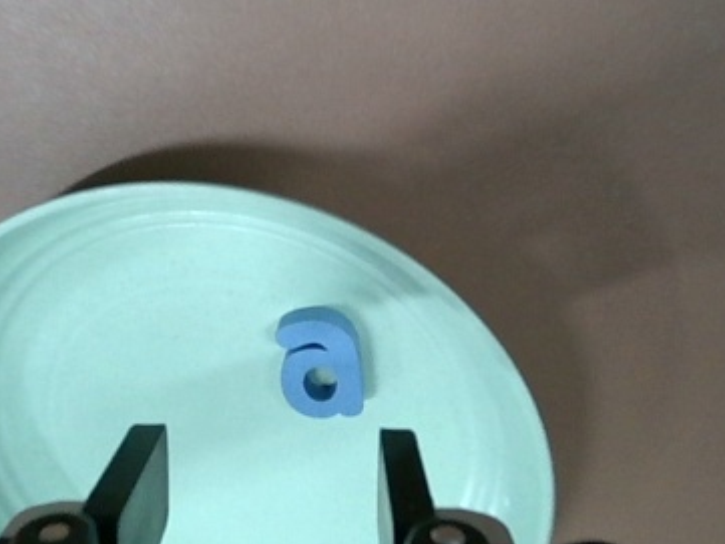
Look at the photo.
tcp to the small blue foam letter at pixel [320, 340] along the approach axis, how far ~6.0 cm
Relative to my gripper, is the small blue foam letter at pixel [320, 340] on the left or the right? right
